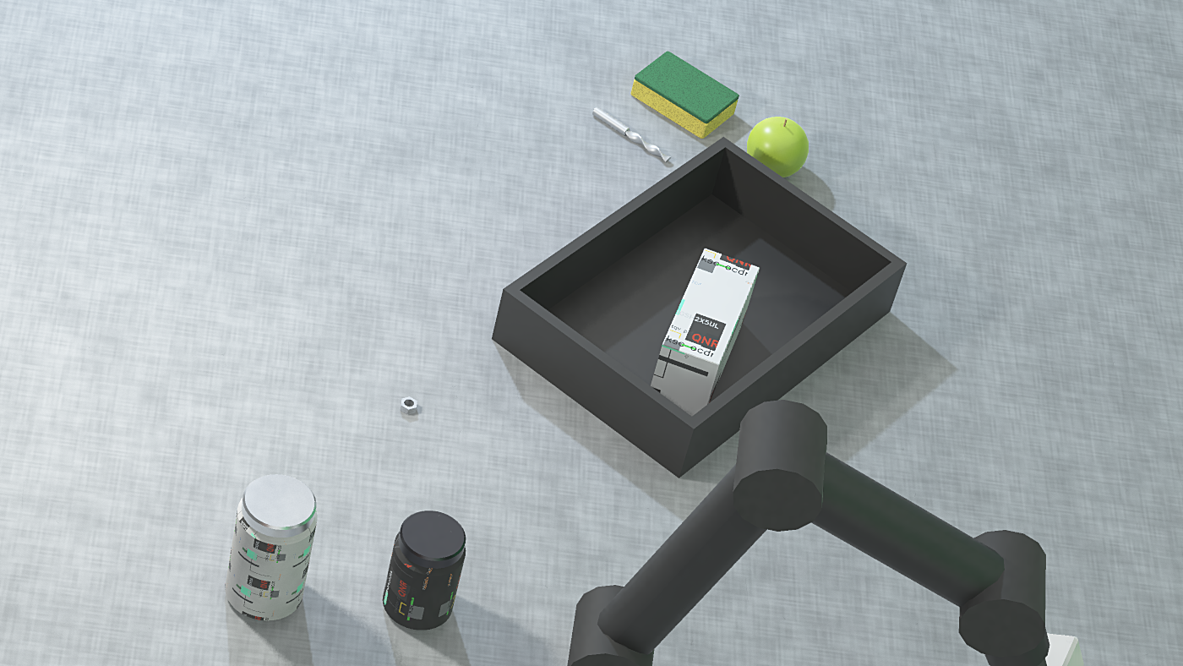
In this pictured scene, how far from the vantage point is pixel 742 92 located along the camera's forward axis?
375.6cm

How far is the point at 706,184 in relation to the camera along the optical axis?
11.762 feet

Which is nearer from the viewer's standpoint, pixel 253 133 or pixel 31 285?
pixel 31 285

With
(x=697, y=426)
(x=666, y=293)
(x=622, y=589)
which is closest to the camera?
(x=622, y=589)

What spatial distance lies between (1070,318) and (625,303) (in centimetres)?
51.4

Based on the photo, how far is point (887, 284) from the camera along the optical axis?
11.392 ft

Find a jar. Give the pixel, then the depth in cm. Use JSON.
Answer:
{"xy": [271, 548], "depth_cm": 298.2}

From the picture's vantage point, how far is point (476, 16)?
3.764 m

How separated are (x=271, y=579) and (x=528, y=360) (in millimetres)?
470

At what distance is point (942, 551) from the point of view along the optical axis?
276.7 centimetres

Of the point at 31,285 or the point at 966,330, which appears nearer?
the point at 31,285

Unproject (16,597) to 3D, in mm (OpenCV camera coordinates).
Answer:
(-544, 251, 3027)

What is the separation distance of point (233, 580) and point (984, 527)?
0.802 metres

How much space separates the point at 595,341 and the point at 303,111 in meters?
0.452

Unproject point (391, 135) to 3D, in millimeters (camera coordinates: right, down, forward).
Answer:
(-224, -221, 3588)

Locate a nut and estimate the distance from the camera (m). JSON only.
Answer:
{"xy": [410, 402], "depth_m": 3.296}

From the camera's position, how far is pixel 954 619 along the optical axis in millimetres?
3229

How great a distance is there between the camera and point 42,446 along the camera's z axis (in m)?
3.167

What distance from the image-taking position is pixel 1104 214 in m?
3.721
